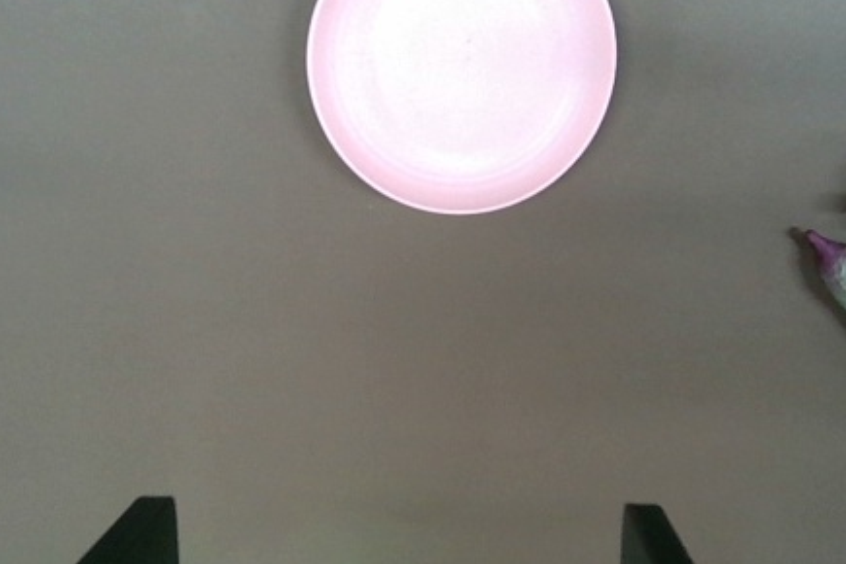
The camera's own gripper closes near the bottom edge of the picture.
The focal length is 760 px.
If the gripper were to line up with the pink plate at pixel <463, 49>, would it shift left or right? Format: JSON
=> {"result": "right"}
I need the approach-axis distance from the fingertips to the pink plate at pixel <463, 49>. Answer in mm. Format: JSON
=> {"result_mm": 351}
